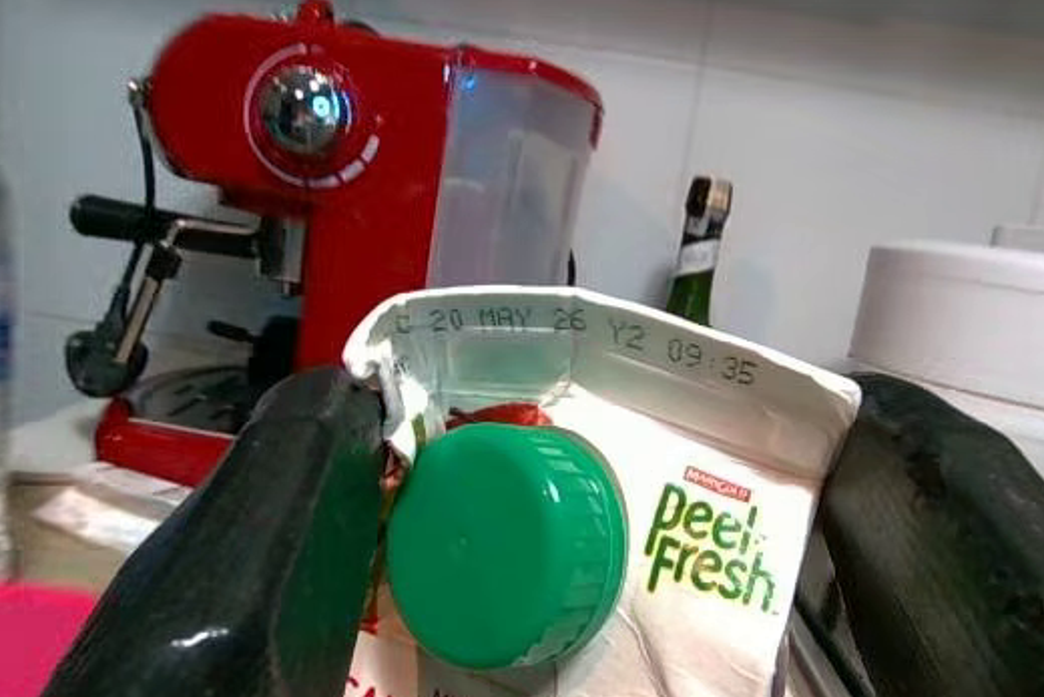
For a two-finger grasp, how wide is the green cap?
0.027 m.

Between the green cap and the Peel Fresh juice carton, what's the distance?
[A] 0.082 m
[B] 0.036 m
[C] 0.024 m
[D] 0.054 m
[C]

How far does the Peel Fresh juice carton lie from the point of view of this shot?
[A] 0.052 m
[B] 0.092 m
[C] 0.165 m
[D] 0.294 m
[B]

